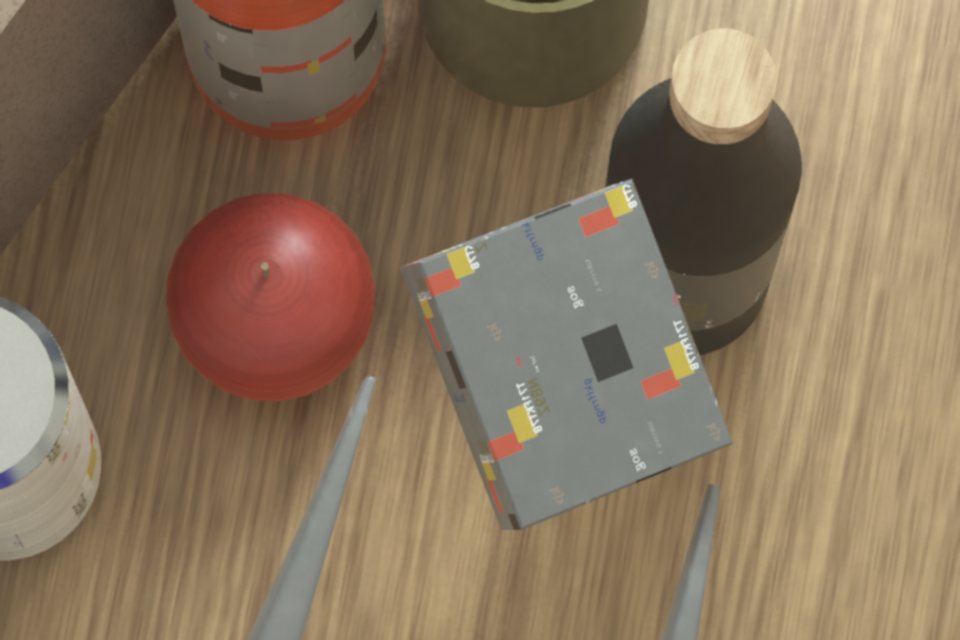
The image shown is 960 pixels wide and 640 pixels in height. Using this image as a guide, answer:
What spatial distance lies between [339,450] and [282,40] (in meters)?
0.187

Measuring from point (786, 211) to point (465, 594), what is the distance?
0.197m

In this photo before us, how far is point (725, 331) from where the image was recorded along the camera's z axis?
135.5 centimetres

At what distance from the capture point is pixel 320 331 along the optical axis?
4.342ft

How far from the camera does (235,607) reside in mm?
1359

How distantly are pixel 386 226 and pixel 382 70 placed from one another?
5.6 centimetres

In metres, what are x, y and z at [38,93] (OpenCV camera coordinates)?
(-0.143, -0.073, 1.306)

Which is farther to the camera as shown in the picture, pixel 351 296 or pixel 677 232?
pixel 351 296

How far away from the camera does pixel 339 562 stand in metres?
1.363

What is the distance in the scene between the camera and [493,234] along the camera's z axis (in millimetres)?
1152

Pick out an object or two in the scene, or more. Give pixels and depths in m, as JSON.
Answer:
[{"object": "bottle", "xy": [713, 179], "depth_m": 1.209}]

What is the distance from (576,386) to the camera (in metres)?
1.155

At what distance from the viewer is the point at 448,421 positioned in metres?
1.374

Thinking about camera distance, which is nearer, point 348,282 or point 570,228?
point 570,228

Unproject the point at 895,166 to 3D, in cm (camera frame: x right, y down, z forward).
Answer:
(14.4, -5.3, 139.5)

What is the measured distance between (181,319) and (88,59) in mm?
92

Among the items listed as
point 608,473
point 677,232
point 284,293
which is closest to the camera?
point 608,473

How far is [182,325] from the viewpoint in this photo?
1333 millimetres
